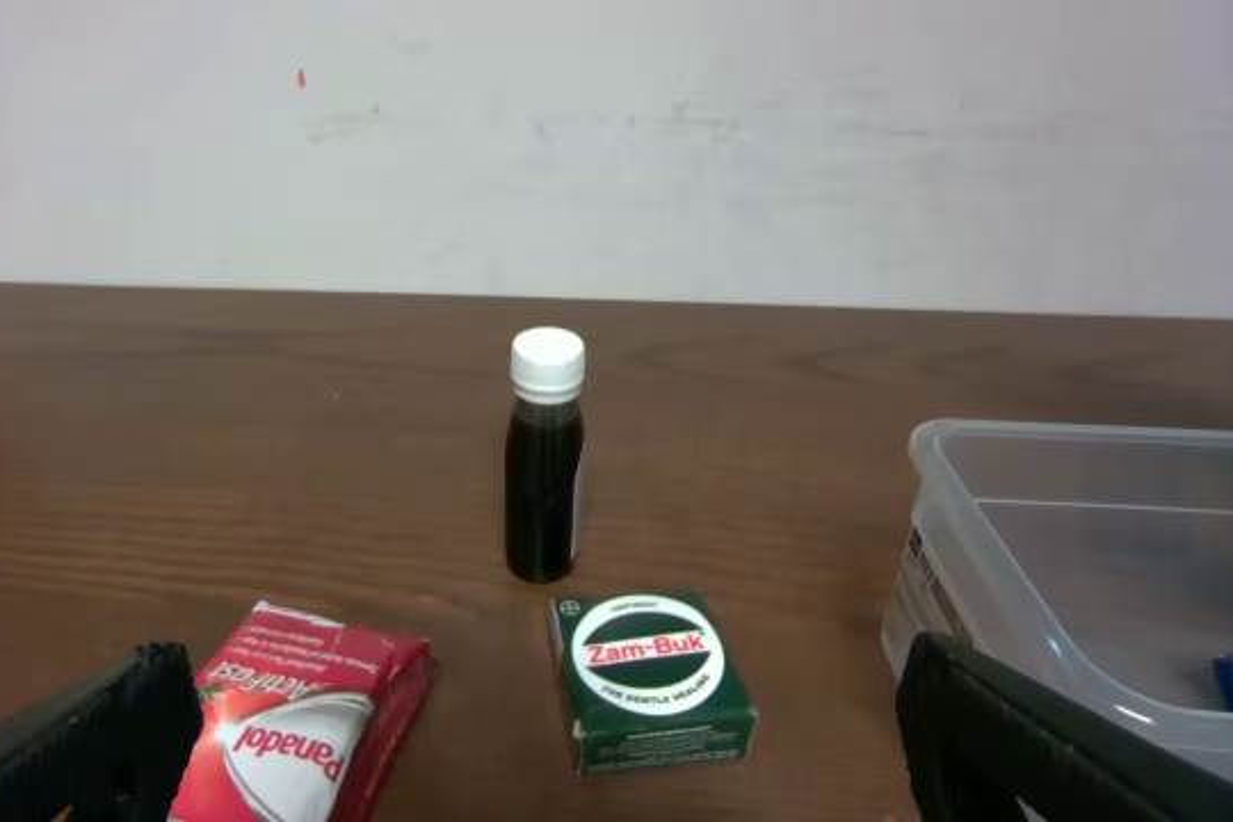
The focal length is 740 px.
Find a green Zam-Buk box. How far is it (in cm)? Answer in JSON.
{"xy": [658, 699], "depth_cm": 26.0}
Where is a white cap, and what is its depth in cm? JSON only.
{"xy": [549, 352], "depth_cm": 29.0}
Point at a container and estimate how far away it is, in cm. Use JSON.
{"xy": [1081, 555], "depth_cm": 29.8}
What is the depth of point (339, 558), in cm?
35.7
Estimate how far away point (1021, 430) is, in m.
0.27
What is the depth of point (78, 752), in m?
0.07
